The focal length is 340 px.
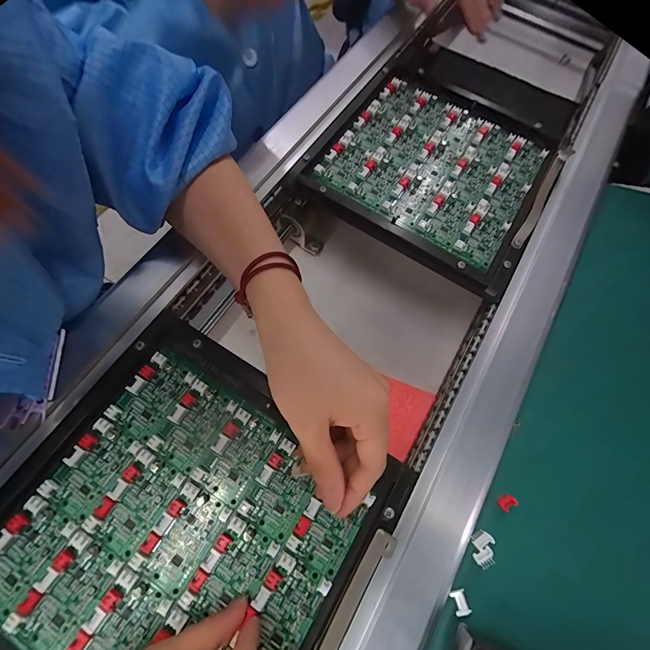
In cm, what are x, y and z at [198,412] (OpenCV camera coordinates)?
(-9.5, 6.6, 25.7)

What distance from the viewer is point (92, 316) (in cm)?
28.6

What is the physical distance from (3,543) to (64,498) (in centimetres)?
3.8

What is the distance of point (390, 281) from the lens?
41.8 cm

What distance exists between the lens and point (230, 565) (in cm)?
22.4

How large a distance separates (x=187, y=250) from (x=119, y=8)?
0.24m

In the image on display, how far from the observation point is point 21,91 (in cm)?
15.5

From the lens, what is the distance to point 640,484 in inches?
20.18

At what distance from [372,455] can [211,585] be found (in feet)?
0.46

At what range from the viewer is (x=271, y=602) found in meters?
0.22

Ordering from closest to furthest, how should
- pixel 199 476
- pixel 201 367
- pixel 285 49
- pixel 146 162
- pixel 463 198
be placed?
pixel 146 162 → pixel 199 476 → pixel 201 367 → pixel 463 198 → pixel 285 49

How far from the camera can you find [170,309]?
288 millimetres

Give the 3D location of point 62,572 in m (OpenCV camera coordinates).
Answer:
(-0.166, 0.156, 0.216)

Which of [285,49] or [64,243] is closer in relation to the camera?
[64,243]

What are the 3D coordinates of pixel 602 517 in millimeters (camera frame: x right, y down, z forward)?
(464, 322, 572)

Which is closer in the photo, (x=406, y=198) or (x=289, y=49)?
(x=406, y=198)

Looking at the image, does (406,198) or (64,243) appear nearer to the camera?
(64,243)

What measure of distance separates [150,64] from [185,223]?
9.3 cm

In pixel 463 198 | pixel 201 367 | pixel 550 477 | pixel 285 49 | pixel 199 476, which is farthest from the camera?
pixel 550 477

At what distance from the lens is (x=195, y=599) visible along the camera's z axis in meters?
0.21

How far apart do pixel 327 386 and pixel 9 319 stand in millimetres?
174

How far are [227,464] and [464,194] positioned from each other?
314 millimetres

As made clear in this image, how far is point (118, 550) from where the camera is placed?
0.22 m
